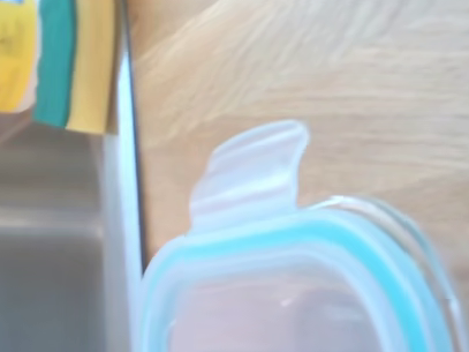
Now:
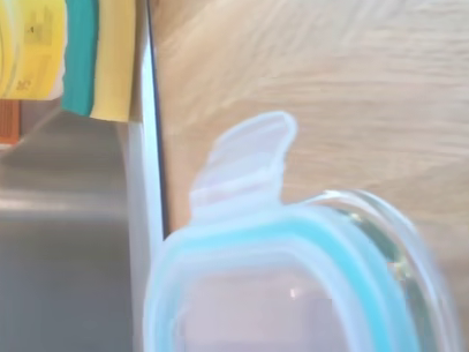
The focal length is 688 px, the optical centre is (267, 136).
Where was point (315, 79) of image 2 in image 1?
[303, 94]
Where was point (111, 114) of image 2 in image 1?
[87, 126]
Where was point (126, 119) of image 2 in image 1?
[102, 131]
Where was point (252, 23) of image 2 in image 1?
[237, 39]
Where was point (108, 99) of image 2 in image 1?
[85, 111]
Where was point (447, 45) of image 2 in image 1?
[437, 63]
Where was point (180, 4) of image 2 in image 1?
[160, 19]
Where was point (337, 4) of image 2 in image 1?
[325, 22]
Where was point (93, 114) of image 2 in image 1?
[69, 125]
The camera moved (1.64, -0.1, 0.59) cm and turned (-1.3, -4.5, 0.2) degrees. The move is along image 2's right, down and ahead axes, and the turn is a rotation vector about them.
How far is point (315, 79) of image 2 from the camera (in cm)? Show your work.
In image 1: (303, 94)
Lens distortion: small
Without the rotation = (303, 94) rotated by (1.3, 4.5, -0.2) degrees = (357, 78)
Shift in x = 357 - 315 = 42 px
Pixels from centre = 357 - 267 = 90 px
Depth = (focal length · move right - pixels from centre · move ahead) / shift = (688 · 1.64 - 90 · 0.59) / 42 = (1128.32 - 53.1) / 42 = 1075.22 / 42 = 25.6 cm
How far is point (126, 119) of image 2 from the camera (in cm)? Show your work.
In image 1: (102, 131)
Lens distortion: small
Without the rotation = (102, 131) rotated by (1.3, 4.5, -0.2) degrees = (158, 116)
Shift in x = 158 - 126 = 32 px
Pixels from centre = 158 - 267 = -109 px
Depth = (focal length · move right - pixels from centre · move ahead) / shift = (688 · 1.64 - (-109) · 0.59) / 32 = (1128.32 - (-64.31)) / 32 = 1192.63 / 32 = 37.3 cm
